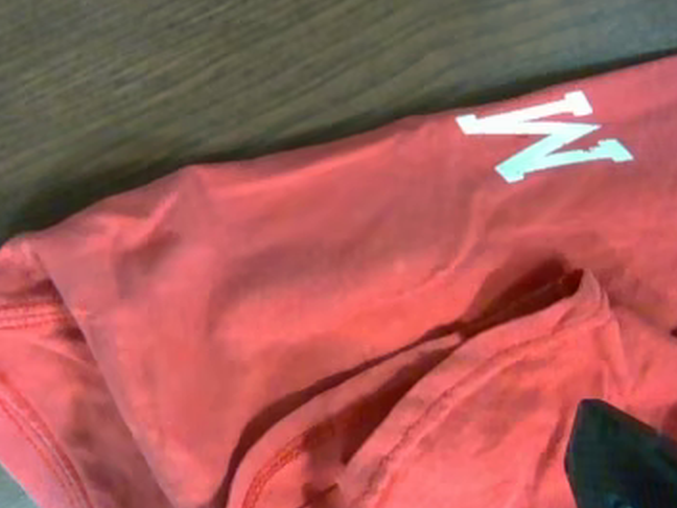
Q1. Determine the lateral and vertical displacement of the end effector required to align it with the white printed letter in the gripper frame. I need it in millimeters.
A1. 90 mm right, then 9 mm up.

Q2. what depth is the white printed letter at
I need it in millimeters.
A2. Approximately 199 mm.

